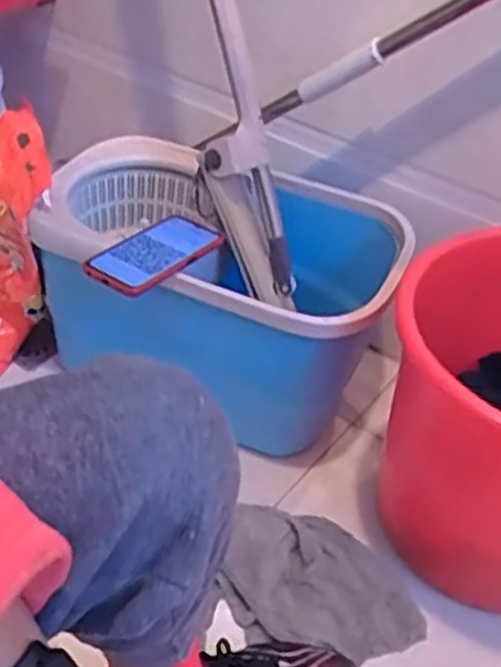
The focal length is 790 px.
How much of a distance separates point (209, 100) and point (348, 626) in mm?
779

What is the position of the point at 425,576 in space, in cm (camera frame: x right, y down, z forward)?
(20.3, 28.3, 92.6)

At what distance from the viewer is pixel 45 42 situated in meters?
1.354

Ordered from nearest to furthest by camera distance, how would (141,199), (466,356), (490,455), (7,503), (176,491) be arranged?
(7,503), (176,491), (490,455), (466,356), (141,199)

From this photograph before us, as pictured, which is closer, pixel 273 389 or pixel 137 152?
pixel 273 389

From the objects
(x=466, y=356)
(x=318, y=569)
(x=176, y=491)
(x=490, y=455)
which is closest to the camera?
(x=176, y=491)

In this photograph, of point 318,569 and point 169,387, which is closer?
point 169,387

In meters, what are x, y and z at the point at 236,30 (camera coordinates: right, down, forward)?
(-0.018, -0.352, 0.943)

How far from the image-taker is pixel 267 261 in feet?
3.452

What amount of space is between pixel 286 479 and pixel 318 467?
1.84 inches

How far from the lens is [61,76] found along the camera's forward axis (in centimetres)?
137.6

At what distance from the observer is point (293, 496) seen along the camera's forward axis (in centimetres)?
103.3

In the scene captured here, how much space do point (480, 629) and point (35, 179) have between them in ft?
2.520

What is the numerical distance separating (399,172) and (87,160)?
1.394 ft

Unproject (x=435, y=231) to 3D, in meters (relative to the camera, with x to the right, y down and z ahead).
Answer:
(0.255, -0.140, 1.128)

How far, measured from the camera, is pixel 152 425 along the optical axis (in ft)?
1.255

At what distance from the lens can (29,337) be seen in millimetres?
1182

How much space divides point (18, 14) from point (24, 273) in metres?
0.566

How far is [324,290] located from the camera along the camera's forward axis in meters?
1.175

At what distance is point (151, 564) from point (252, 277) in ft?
2.039

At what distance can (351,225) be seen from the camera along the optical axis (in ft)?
3.556

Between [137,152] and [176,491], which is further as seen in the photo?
[137,152]

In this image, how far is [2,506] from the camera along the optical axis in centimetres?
34.4
